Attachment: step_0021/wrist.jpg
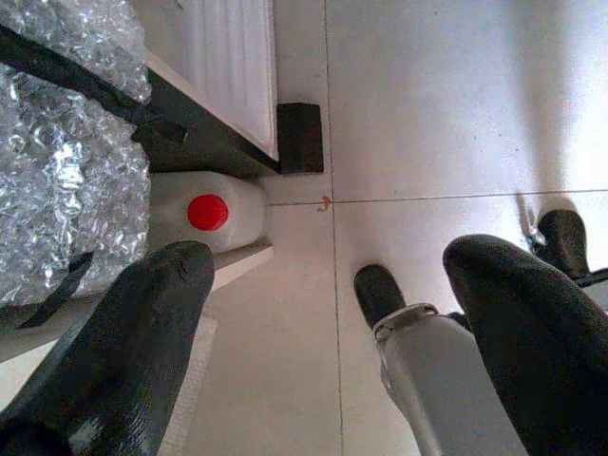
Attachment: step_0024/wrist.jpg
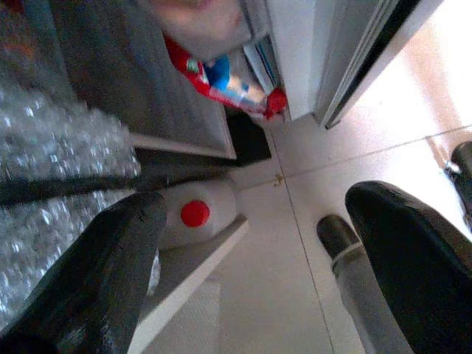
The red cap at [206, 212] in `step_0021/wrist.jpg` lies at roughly 45.9 centimeters from the camera.
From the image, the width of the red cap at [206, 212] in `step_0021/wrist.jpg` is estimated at 4.9 centimeters.
